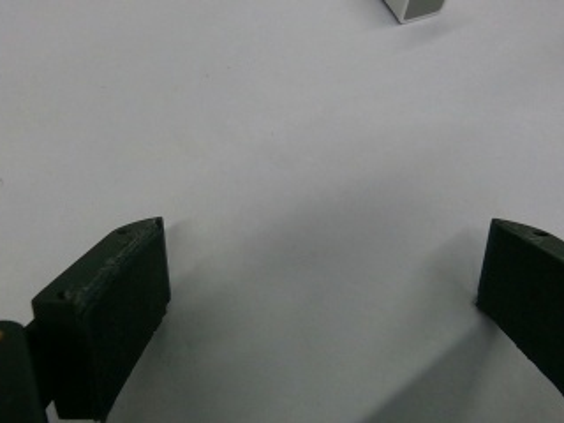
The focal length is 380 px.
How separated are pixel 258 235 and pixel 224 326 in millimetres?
27

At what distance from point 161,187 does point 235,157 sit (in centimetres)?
2.5

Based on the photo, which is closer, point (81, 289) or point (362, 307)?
point (81, 289)

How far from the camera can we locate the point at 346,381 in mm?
95

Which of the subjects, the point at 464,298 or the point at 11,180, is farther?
the point at 11,180

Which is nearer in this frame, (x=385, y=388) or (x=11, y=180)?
(x=385, y=388)

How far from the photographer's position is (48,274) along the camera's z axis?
0.110 metres

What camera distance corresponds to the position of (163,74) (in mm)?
142

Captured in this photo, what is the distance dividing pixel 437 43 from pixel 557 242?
0.327ft

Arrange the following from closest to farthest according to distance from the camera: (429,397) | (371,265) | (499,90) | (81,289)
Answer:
(81,289) → (429,397) → (371,265) → (499,90)

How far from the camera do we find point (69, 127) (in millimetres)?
133

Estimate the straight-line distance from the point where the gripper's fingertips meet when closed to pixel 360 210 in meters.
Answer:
0.014

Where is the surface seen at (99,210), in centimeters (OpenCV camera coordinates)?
(-5.6, 0.0, 11.9)

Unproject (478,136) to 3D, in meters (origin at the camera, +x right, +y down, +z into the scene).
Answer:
(0.066, -0.025, 0.126)

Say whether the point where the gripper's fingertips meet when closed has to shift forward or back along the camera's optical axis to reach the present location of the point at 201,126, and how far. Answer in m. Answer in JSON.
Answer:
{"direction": "forward", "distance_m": 0.018}

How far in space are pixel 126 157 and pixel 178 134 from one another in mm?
19

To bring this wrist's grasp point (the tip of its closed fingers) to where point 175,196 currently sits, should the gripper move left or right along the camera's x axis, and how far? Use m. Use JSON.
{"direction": "left", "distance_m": 0.045}

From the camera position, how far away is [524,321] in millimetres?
77

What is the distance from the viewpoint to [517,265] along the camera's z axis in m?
0.079

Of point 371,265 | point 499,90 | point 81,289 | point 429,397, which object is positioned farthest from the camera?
point 499,90

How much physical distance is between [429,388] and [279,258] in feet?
0.165

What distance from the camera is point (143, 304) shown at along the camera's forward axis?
0.078 meters

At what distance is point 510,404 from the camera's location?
84 mm

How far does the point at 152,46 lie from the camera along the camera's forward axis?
5.86 inches

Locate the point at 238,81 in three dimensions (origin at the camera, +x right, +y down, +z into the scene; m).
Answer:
(-0.016, -0.047, 0.139)

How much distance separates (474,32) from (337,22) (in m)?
0.054

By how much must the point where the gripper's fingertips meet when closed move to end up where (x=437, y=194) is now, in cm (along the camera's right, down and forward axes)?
(3.6, -1.3, 0.3)
